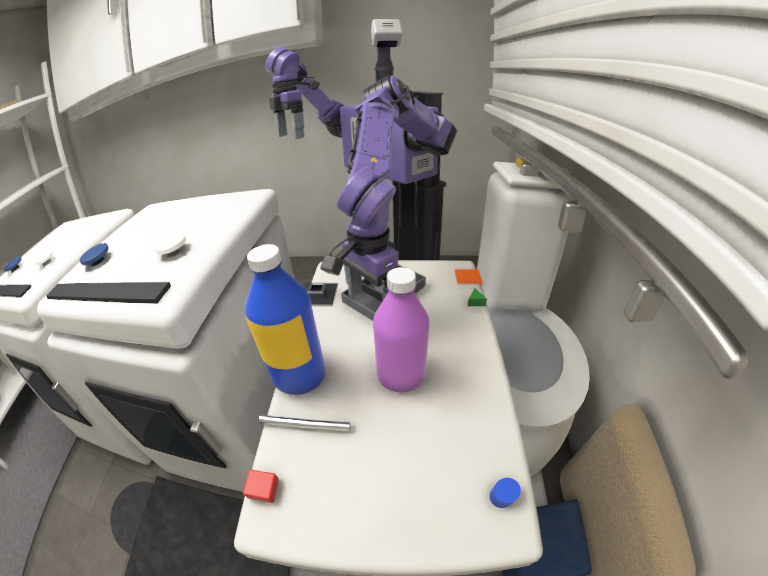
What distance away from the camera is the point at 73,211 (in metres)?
1.959

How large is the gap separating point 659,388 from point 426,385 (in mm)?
732

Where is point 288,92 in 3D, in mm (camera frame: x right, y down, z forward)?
(-249, -510, 733)

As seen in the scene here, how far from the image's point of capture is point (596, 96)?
50.8 cm

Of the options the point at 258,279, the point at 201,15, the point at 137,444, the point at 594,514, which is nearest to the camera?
the point at 258,279

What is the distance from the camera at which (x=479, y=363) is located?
545 mm

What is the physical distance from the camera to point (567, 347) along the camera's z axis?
3.153 feet

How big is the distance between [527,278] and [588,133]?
547mm

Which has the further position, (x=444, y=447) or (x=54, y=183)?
(x=54, y=183)

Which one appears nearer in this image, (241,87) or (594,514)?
(594,514)

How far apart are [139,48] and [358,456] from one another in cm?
205.9

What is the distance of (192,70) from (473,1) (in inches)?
63.62

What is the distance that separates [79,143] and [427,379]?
331.3cm

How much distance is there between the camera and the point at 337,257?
47.7 centimetres

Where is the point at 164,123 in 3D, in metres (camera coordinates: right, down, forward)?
(-1.574, -1.179, 1.797)

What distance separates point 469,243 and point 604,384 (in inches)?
59.97

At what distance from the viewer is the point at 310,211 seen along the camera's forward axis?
7.300 feet

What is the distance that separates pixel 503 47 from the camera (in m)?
1.000

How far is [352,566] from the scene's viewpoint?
0.960ft

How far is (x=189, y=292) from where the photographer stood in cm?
58.7

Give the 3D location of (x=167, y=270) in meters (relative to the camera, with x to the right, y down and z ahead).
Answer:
(-0.494, -0.040, 0.641)

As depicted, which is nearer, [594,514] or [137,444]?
[594,514]

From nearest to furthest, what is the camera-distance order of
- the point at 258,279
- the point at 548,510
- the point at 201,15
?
the point at 258,279, the point at 548,510, the point at 201,15
